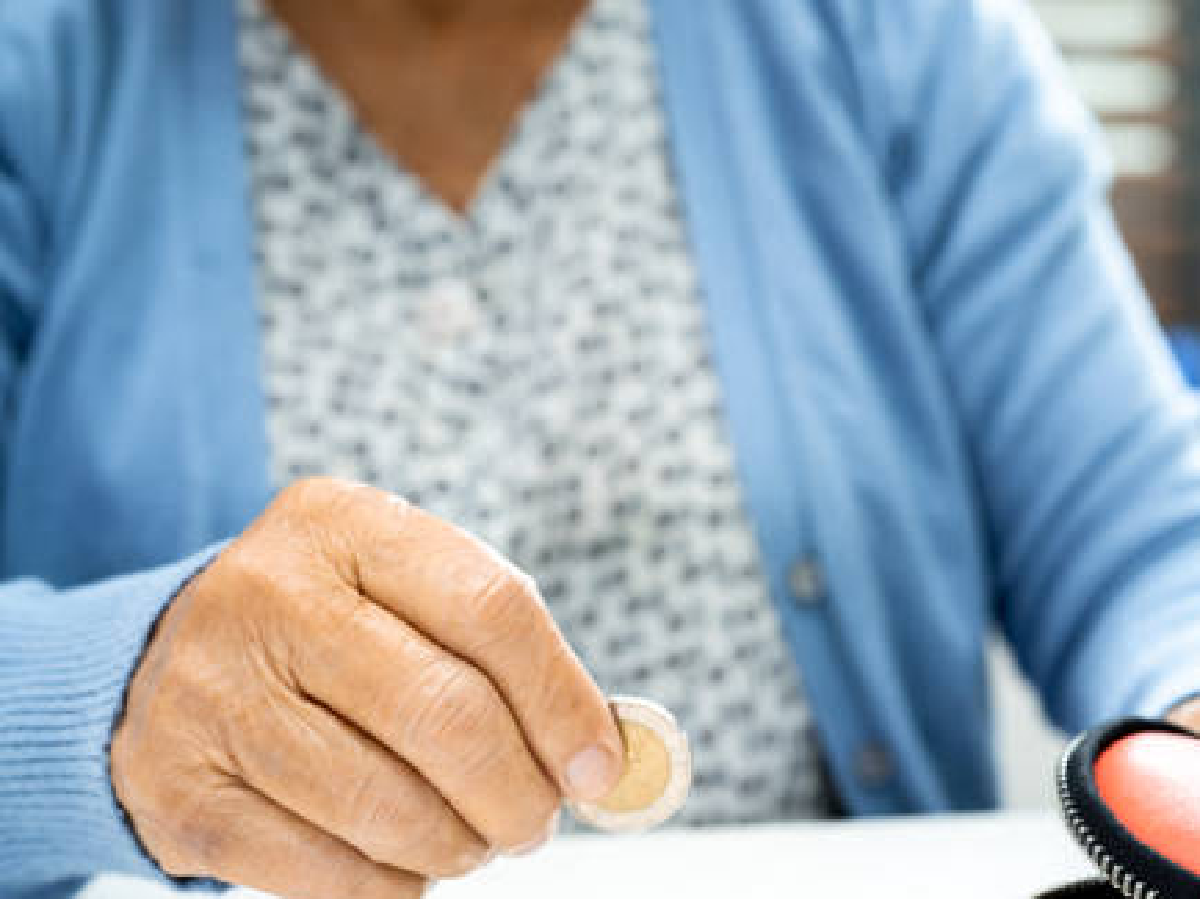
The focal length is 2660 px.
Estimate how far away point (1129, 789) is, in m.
0.520
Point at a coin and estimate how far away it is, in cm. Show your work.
Position in the image: (642, 770)
Opposite edges: (626, 828), (662, 706)
Apparent size = √((662 - 626)² + (828 - 706)²) = 127 px
Real size ≈ 2.5 cm
Depth = focal length · real size / apparent size = 2660 · 2.5 / 127 = 52.4 cm
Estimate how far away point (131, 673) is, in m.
0.542
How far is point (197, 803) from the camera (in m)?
0.522
